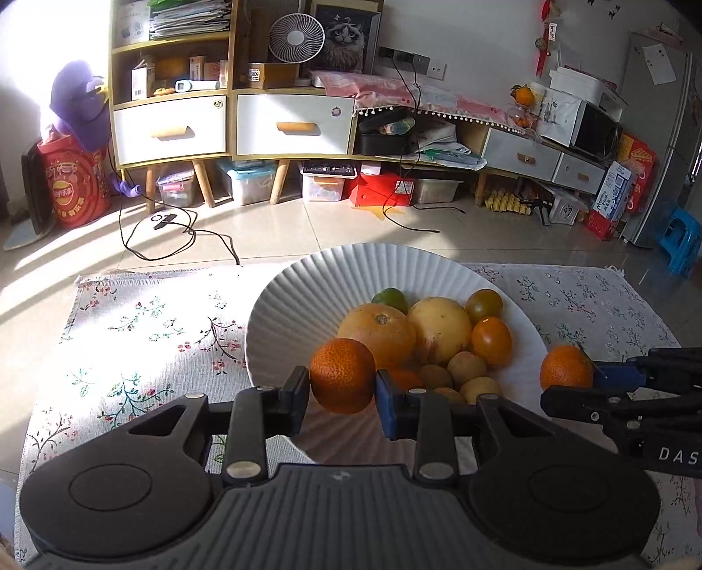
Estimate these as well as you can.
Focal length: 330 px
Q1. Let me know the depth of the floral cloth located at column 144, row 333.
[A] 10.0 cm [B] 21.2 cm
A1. [B]

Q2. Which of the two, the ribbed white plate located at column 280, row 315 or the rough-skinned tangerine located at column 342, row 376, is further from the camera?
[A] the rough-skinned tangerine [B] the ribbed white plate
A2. [B]

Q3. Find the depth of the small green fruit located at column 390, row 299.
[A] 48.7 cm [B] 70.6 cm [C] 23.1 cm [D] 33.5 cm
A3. [C]

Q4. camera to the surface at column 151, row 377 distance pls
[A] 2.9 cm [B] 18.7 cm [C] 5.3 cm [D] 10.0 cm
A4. [B]

